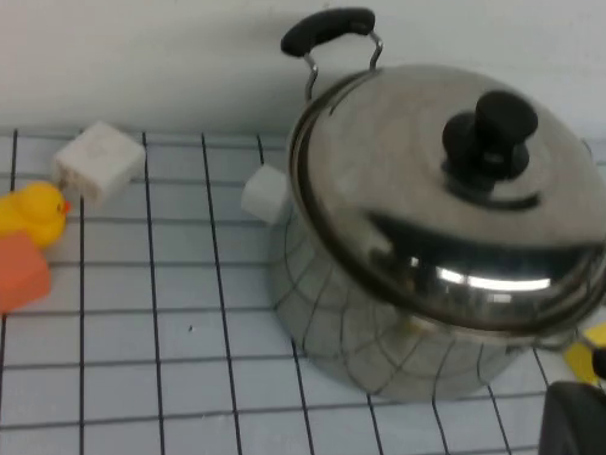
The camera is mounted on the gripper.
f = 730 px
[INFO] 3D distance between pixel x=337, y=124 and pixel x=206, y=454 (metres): 0.235
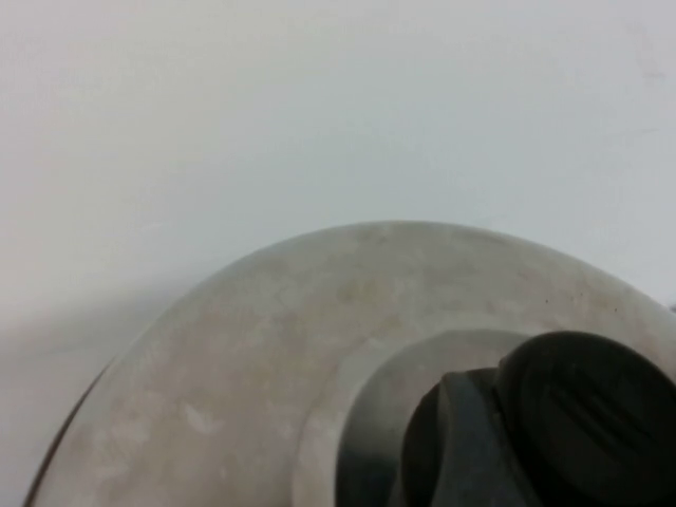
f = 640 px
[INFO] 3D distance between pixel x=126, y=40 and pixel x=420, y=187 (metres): 0.200
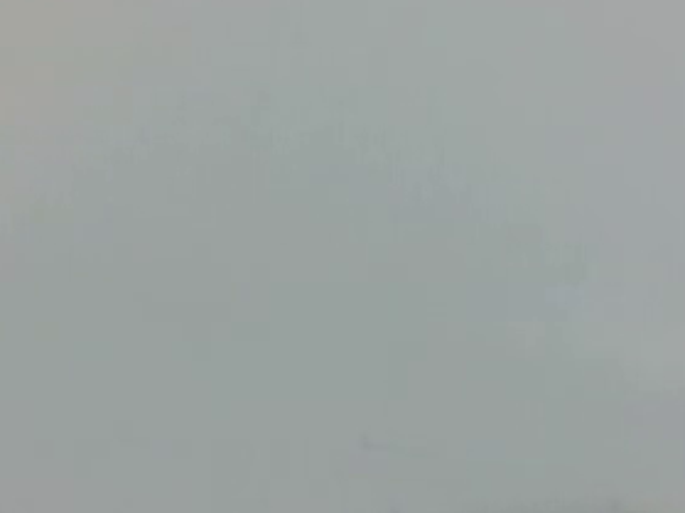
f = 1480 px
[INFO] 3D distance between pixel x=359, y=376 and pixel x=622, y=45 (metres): 0.188
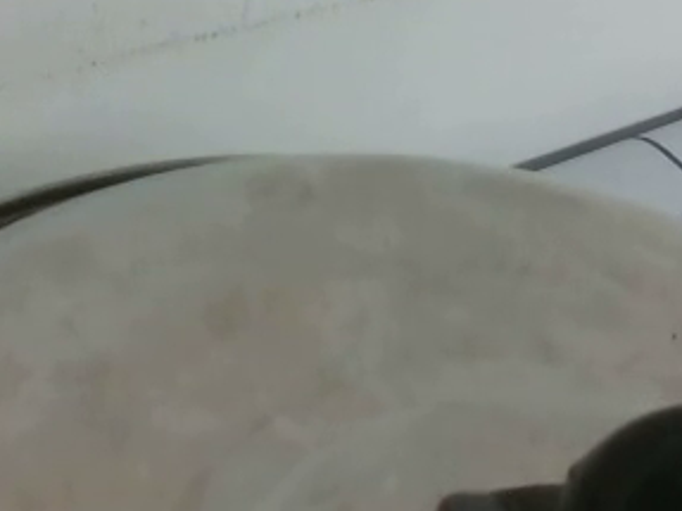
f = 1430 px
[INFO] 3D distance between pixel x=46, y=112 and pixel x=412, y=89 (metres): 0.112
